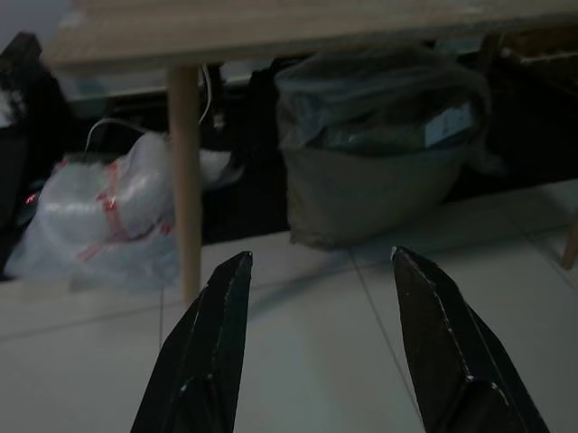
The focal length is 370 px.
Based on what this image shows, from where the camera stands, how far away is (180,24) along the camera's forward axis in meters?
0.453

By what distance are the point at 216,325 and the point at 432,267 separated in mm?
58

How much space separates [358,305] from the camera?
92.3cm

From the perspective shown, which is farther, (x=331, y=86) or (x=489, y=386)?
(x=331, y=86)

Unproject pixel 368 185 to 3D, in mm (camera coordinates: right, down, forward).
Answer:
(177, -69, 859)

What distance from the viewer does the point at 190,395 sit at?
0.065m

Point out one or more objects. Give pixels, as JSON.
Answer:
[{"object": "grey sack", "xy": [379, 153]}, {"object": "clear plastic bag", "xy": [100, 221]}]

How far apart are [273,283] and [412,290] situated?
884 millimetres

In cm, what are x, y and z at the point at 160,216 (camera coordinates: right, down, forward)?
(-34.5, 0.2, 96.2)

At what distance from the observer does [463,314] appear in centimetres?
7.8

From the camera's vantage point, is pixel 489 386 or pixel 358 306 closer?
pixel 489 386

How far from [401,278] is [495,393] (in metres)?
0.049

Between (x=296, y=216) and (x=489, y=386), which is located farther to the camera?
(x=296, y=216)

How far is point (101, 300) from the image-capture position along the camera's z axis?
92.3cm

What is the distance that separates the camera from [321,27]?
0.446 m

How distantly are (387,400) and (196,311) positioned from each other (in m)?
0.807

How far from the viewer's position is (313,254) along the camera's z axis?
1.036m

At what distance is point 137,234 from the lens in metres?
0.946
